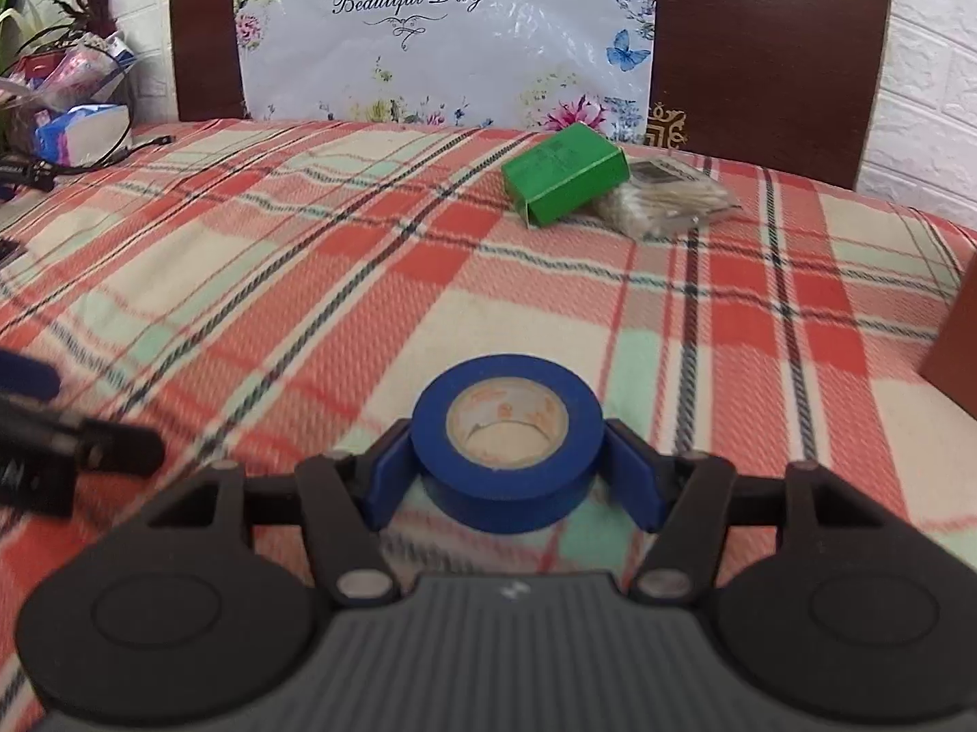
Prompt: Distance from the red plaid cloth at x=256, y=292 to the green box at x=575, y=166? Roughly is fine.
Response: 7 inches

